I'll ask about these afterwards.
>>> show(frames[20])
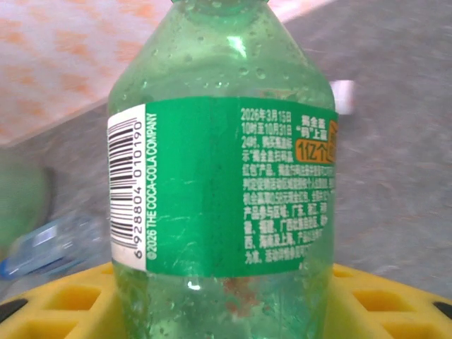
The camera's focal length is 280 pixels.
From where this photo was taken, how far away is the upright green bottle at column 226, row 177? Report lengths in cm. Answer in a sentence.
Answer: The upright green bottle at column 226, row 177 sits about 5.4 centimeters away.
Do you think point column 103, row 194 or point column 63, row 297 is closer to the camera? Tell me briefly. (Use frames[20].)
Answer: point column 63, row 297
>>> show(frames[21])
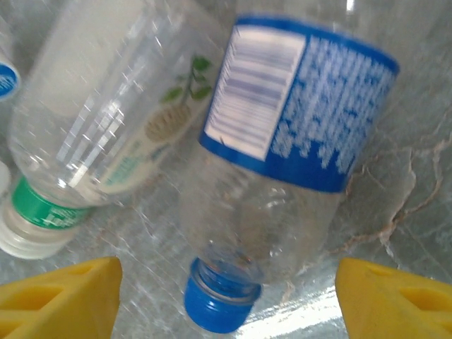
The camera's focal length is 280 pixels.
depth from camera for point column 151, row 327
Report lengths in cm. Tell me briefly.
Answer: Depth: 16.9 centimeters.
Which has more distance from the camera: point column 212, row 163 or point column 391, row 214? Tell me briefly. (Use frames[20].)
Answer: Probably point column 391, row 214.
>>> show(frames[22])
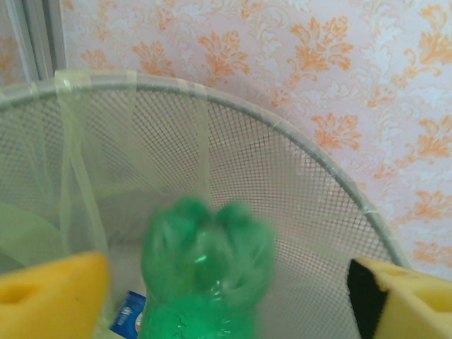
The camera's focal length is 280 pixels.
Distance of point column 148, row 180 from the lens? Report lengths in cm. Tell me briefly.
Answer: Depth: 21.8 centimeters.
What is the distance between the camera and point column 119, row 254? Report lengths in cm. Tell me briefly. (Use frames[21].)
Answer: 17.7 centimeters or so.
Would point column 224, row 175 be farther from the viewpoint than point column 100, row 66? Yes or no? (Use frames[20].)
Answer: no
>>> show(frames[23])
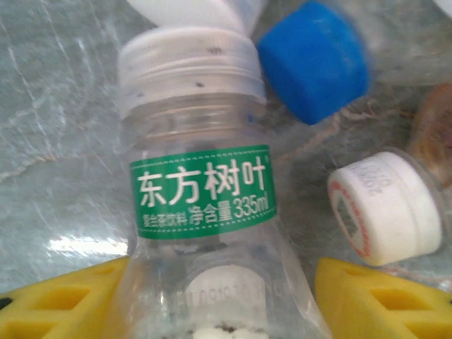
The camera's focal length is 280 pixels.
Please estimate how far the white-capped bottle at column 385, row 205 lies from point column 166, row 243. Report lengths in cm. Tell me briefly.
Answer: ~5.6 centimeters
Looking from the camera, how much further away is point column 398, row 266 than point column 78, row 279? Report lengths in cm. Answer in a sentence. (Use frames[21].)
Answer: My estimate is 4.2 centimeters.
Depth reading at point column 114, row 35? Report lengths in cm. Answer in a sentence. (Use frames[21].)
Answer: I'd estimate 9.7 centimeters.
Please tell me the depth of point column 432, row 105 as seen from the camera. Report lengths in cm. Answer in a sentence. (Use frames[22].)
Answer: The camera is 23.5 centimeters from point column 432, row 105.
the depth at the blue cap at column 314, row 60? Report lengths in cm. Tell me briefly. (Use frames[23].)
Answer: 7.2 centimeters or so.
